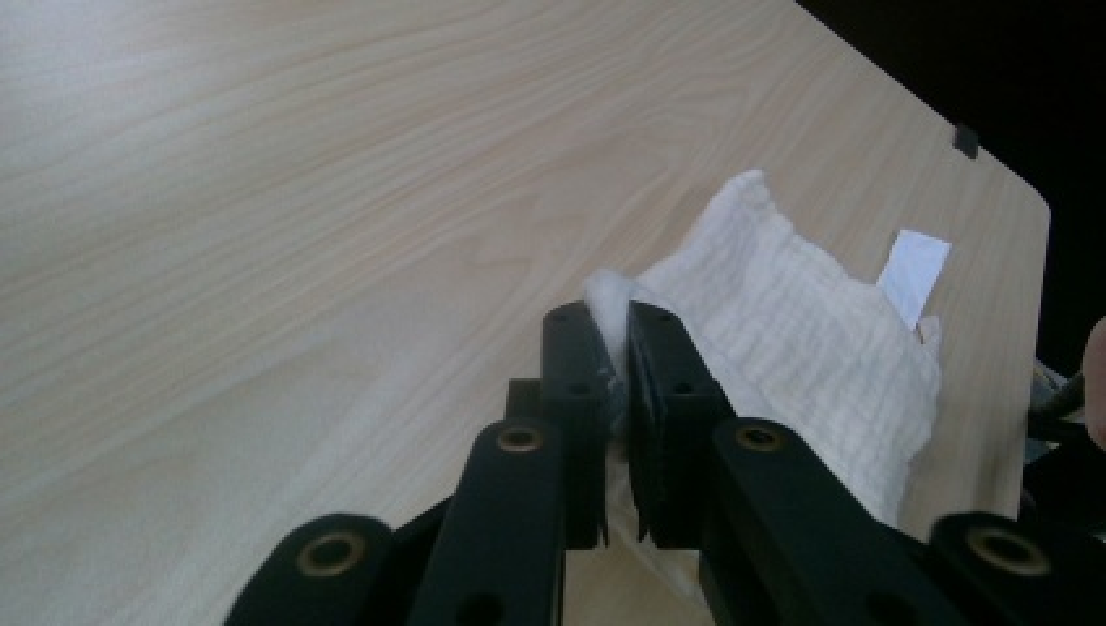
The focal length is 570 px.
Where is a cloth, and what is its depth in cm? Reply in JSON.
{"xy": [820, 363], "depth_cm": 24.7}
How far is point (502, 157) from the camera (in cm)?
26.1
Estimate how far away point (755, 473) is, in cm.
6.3
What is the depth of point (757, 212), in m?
0.29
